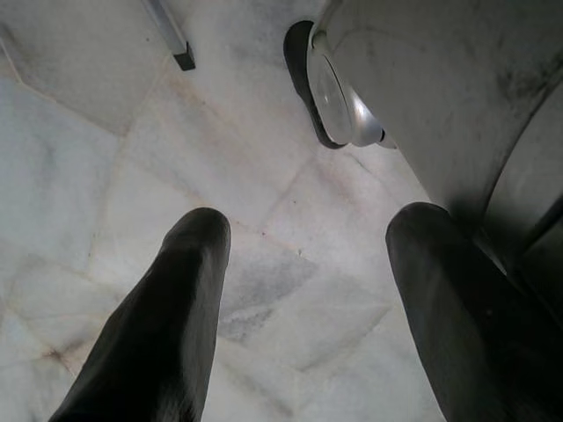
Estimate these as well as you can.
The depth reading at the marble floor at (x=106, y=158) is 56.4 centimetres.
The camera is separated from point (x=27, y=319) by 68.9 centimetres.
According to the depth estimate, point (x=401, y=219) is 9.5 centimetres from the camera.
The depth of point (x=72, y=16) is 48.8 centimetres.
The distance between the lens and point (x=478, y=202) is 8.4 centimetres.
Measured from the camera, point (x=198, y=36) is 49.8 centimetres away.
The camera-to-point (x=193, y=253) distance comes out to 7.6 centimetres.
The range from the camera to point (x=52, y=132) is 54.9 centimetres.
